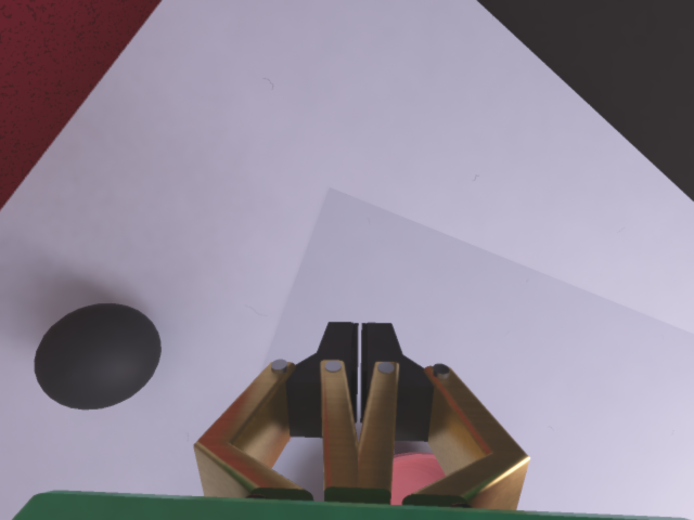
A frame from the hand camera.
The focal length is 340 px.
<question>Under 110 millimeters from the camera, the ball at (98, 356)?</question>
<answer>no</answer>
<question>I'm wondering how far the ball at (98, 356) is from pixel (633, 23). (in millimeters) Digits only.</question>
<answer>542</answer>
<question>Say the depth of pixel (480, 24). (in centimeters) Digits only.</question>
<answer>26.2</answer>
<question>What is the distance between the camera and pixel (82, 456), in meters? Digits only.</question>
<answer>0.240</answer>
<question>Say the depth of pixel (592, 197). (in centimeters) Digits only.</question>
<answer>28.4</answer>
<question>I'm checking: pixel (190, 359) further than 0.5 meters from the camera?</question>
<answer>no</answer>
